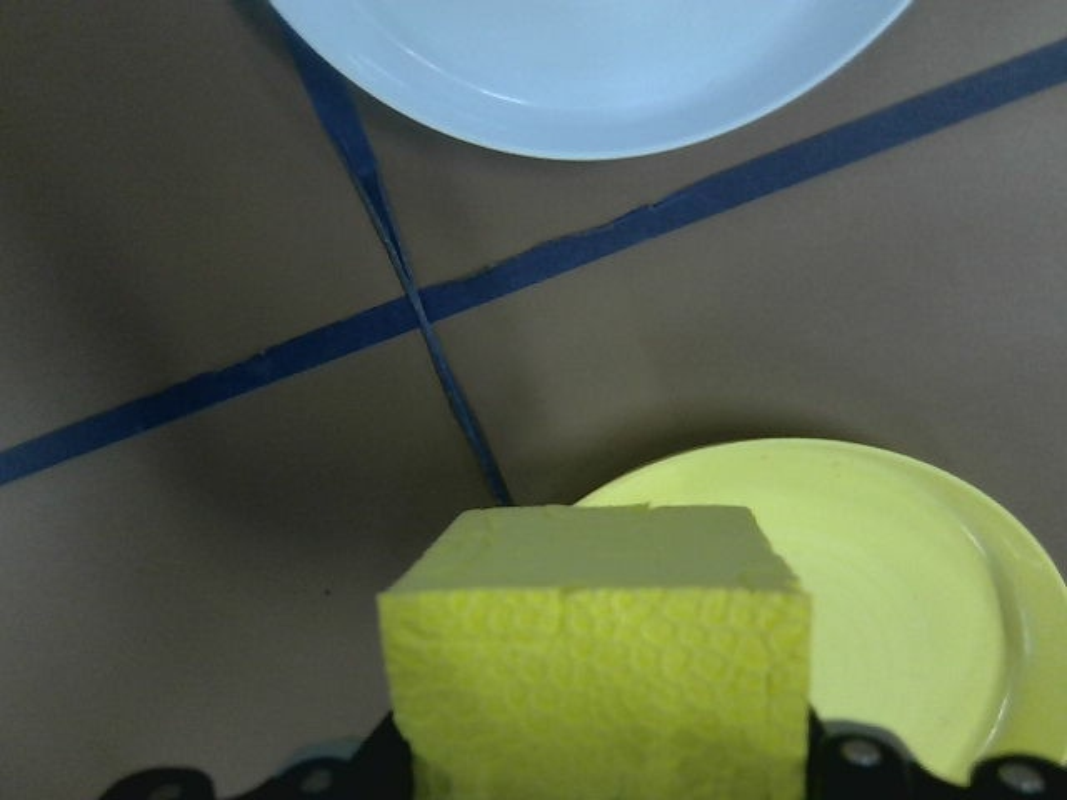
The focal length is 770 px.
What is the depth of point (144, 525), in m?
0.255
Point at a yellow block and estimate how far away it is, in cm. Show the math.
Position in the image: (592, 669)
Opposite edges: (384, 652), (809, 652)
Size in pixels = 809 − 384 = 425 px
True size ≈ 6.5 cm
Distance from the camera = focal length × true size ÷ size in pixels = 770 × 6.5 ÷ 425 = 11.8 cm
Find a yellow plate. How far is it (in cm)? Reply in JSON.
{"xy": [909, 569], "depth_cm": 24.4}
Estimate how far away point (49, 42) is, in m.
0.209
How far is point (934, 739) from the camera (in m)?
0.265
